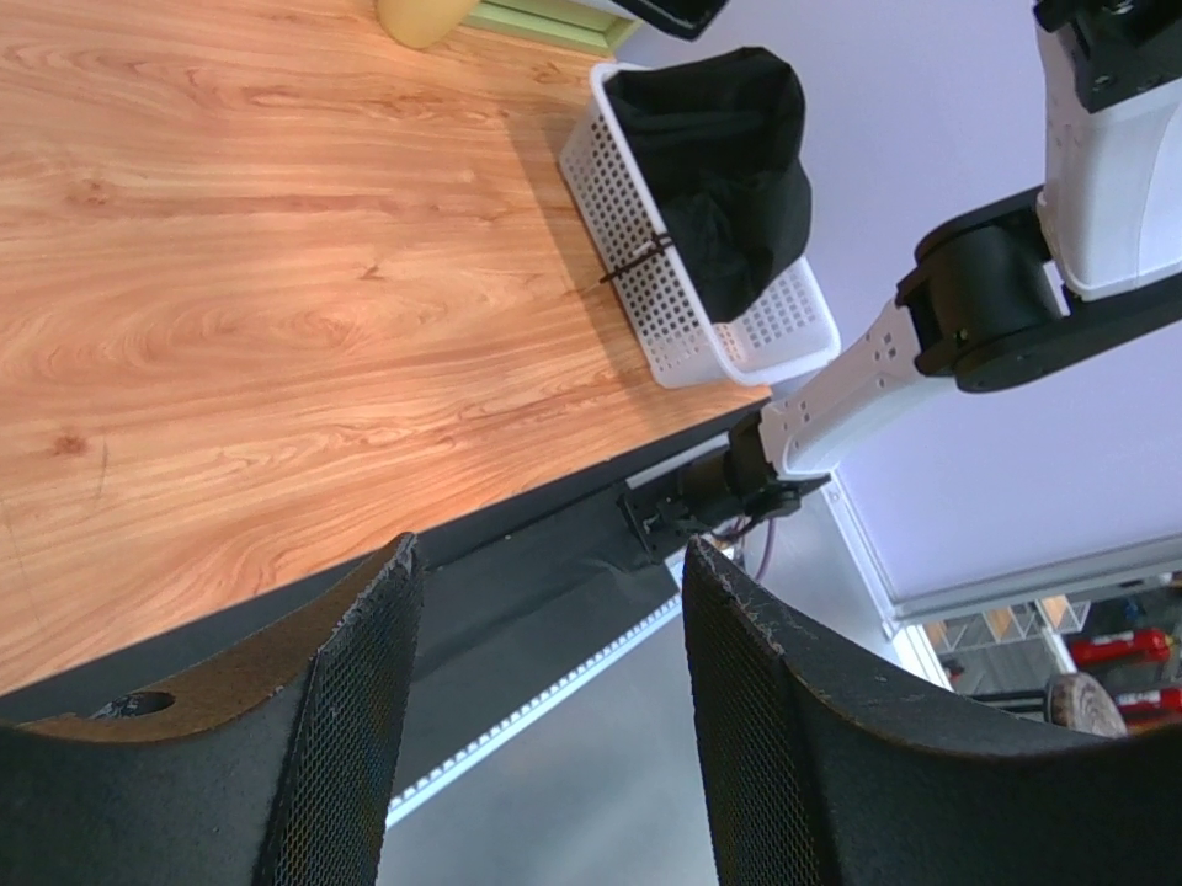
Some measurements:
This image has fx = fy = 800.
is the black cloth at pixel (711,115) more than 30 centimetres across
Nope.

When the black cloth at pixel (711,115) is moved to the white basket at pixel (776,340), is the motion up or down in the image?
down

